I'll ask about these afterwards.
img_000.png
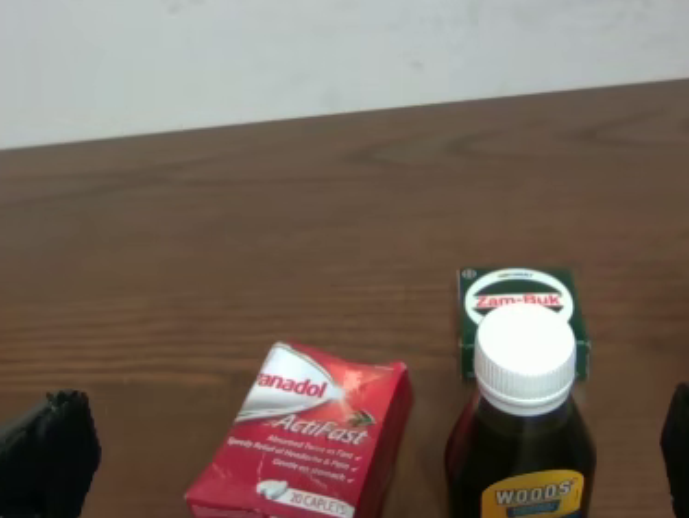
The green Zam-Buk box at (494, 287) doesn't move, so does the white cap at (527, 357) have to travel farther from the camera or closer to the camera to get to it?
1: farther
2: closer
1
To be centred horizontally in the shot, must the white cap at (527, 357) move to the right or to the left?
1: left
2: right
1
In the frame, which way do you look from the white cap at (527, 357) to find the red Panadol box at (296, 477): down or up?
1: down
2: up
1
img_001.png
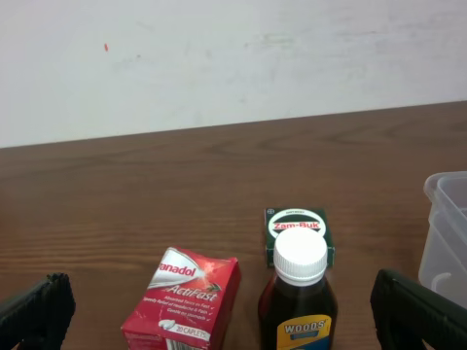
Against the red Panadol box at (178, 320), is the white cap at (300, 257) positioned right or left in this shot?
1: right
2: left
1
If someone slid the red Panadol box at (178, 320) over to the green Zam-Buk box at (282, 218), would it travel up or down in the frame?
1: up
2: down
1
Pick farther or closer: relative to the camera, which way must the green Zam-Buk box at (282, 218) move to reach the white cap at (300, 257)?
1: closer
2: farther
1
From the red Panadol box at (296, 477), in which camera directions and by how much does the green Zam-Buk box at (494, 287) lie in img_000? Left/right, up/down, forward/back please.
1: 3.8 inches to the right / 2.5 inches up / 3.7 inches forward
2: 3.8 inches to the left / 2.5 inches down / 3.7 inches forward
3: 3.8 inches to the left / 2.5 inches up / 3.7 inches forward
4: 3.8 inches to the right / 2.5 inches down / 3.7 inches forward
1
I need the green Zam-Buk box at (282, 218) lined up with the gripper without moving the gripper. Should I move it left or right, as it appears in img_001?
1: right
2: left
2
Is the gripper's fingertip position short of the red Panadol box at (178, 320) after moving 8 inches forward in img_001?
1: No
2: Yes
1
